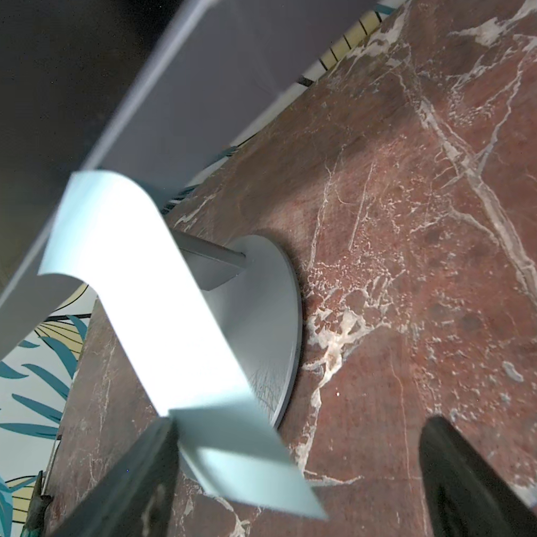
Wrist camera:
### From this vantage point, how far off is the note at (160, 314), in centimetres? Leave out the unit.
7.9

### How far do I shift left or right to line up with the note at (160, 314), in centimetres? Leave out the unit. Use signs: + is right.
-3.1

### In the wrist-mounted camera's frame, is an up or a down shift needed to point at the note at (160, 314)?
up

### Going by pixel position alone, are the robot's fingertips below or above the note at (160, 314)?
below

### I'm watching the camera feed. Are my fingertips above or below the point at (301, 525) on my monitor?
above

